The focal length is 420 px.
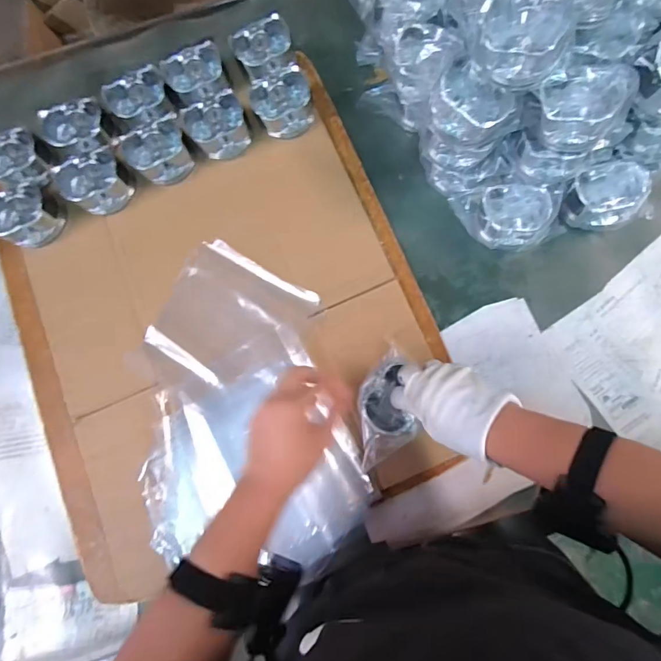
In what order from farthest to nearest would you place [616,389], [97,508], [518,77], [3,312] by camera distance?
[3,312], [97,508], [616,389], [518,77]

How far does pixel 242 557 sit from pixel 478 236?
44.4 centimetres

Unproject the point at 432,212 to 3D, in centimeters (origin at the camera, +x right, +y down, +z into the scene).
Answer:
(14.0, -15.9, 55.0)

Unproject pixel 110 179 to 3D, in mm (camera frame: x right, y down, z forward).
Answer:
(-286, -201, 581)

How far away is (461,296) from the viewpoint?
21.11 inches

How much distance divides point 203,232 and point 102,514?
0.379 meters

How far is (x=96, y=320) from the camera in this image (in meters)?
0.582

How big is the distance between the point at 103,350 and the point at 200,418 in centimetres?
16.2

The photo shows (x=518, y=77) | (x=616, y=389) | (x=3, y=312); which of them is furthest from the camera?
(x=3, y=312)

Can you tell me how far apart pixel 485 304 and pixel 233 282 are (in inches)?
12.76

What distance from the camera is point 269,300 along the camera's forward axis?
0.540m

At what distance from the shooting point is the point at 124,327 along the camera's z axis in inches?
22.73

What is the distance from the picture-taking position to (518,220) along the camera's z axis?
493mm

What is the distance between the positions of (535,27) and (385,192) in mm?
244

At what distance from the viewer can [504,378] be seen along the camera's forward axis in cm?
51.0

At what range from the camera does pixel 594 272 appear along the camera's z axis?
50.8 centimetres

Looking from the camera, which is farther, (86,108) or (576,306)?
(86,108)

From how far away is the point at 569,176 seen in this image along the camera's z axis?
1.562 ft

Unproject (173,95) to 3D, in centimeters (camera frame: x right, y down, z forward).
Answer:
(-21.0, -32.1, 58.7)

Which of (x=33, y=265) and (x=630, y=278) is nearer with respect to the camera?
(x=630, y=278)

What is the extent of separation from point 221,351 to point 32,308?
0.266 meters

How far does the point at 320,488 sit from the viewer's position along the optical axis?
50.2 centimetres

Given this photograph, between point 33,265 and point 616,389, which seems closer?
point 616,389
